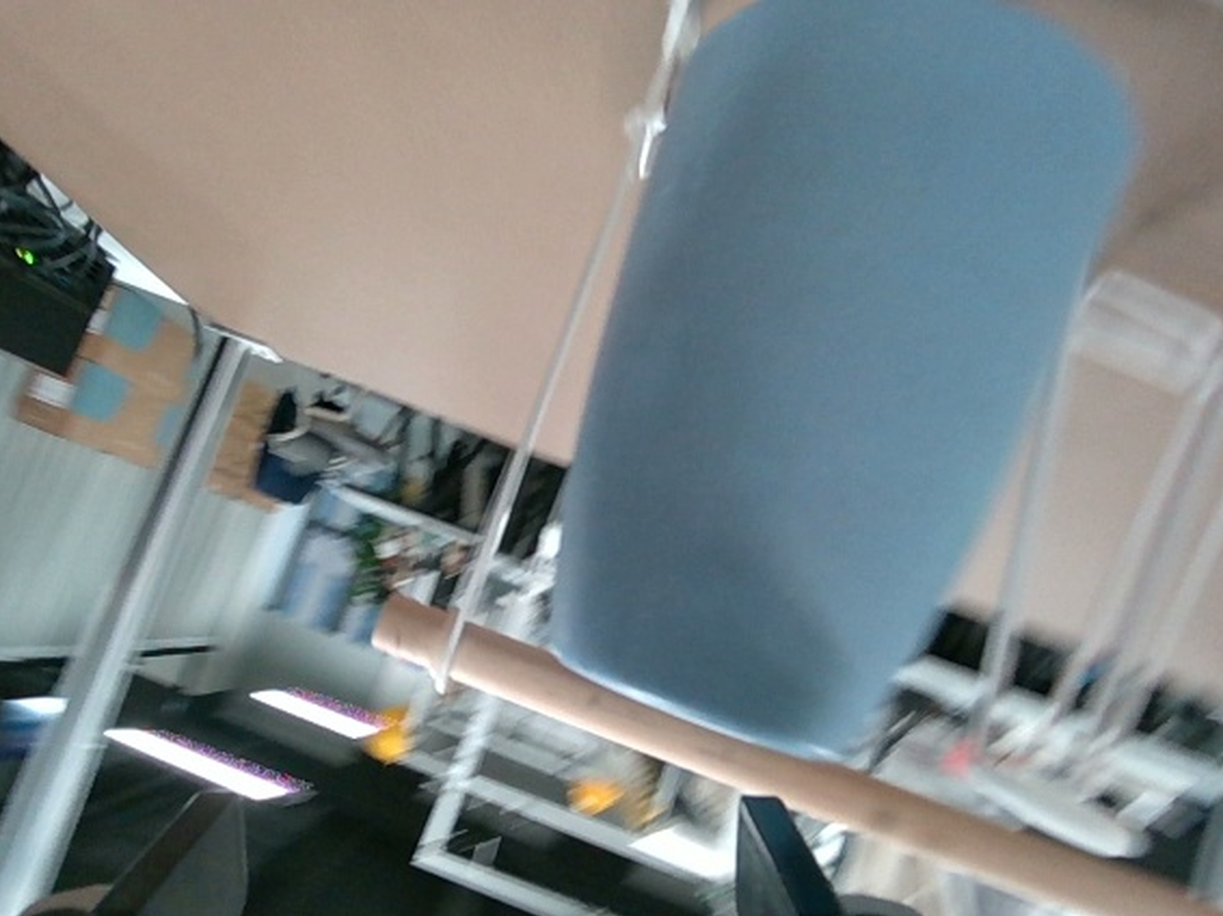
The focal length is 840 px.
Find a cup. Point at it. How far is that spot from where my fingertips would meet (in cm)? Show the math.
Where the fingertips would meet: pixel (490, 844), depth ≈ 16.4 cm
Cup: pixel (839, 370), depth ≈ 11.9 cm
Ahead = object depth − fingertip depth = 11.9 − 16.4 = -4.5 cm
Right of the fingertips ≈ 5.3 cm
Down from the fingertips ≈ -8.5 cm
Straight-line distance = √(ahead² + right² + down²) = √((-4.5)² + 5.3² + (-8.5)²) = 11.0 cm
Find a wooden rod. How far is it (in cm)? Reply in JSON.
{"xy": [1014, 843], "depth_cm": 18.6}
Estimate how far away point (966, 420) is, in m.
0.122
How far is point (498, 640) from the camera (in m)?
0.190
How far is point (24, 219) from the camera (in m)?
0.626
